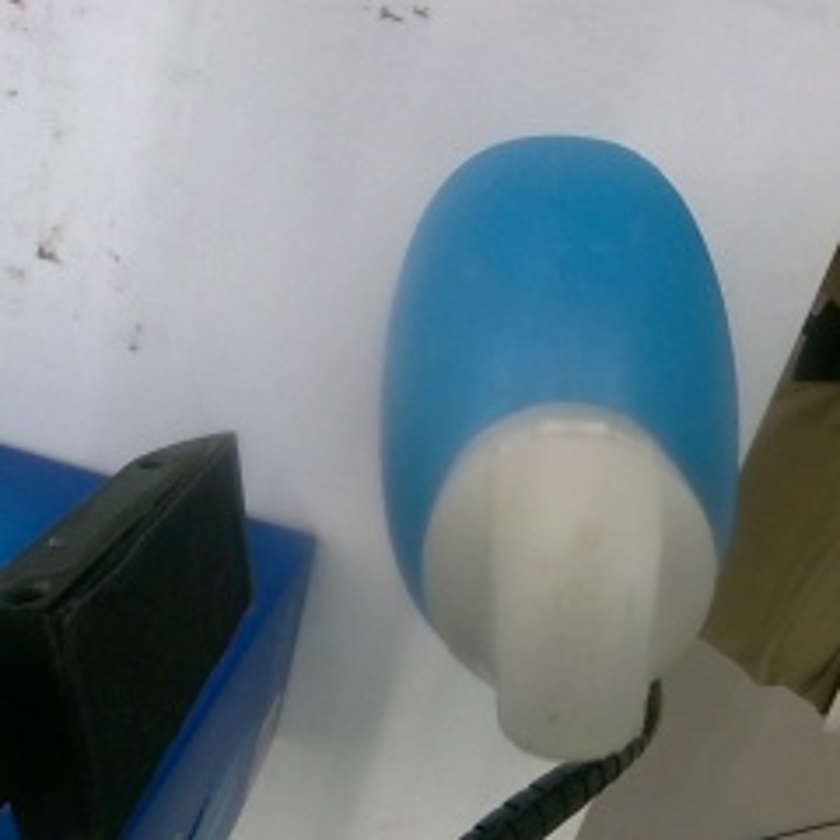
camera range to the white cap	79 mm
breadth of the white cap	33 mm
